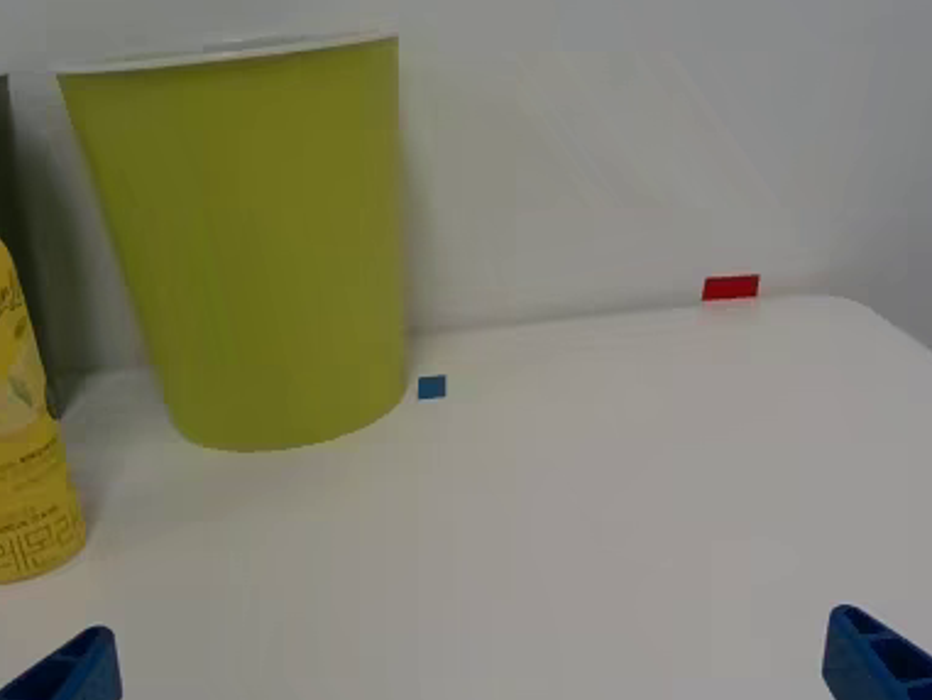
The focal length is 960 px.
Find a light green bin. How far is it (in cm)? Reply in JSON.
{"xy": [258, 236], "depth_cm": 52.3}
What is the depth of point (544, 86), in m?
0.676
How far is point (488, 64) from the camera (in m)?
0.667
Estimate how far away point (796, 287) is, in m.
0.762
